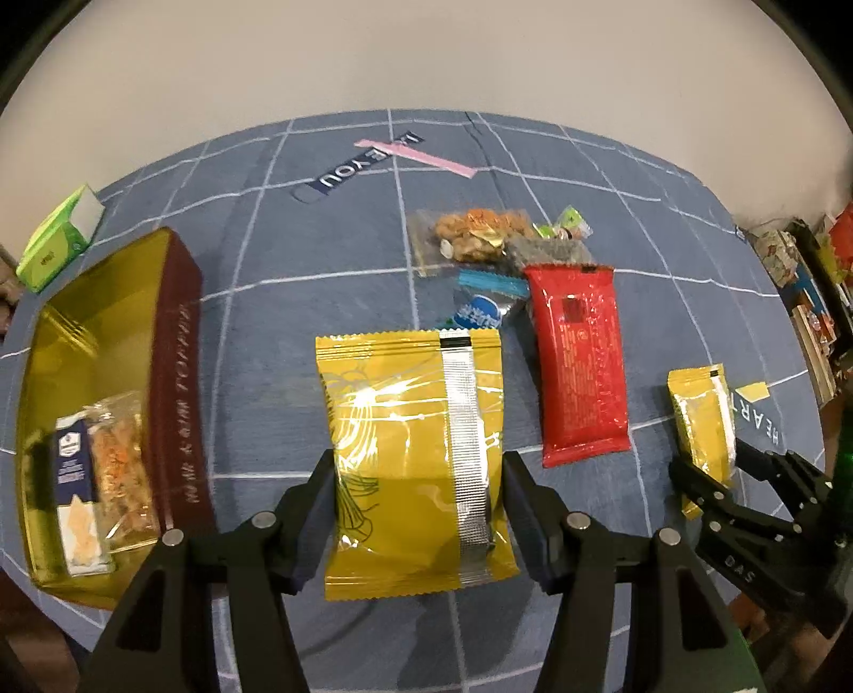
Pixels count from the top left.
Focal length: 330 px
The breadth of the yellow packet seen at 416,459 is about 0.054 m.
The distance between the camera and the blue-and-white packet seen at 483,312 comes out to 0.170 m.
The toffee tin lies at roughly 0.144 m from the camera.
